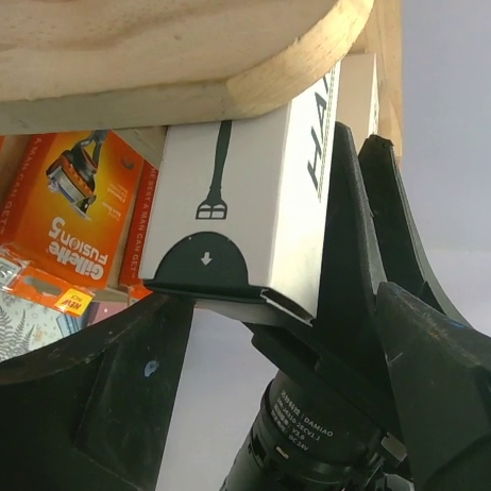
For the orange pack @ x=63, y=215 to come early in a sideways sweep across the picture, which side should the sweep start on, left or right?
left
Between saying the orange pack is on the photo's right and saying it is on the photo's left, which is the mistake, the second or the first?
the first
